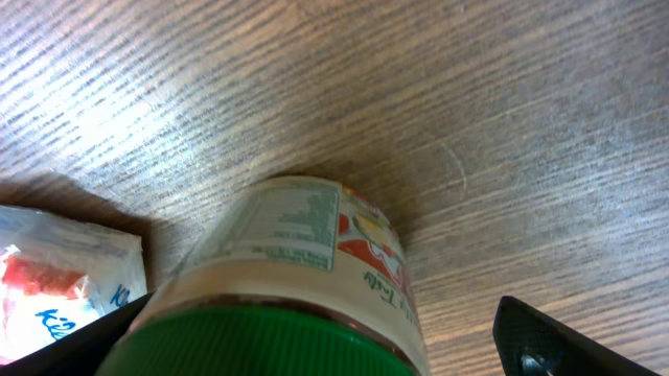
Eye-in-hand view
measured depth of the point at (x=424, y=85)	101mm
estimated depth of the point at (x=397, y=154)	109mm
estimated depth of the point at (x=477, y=345)	136mm
d(the point at (x=24, y=173), the point at (x=477, y=345))	184mm
the point at (x=125, y=126) depth	112mm
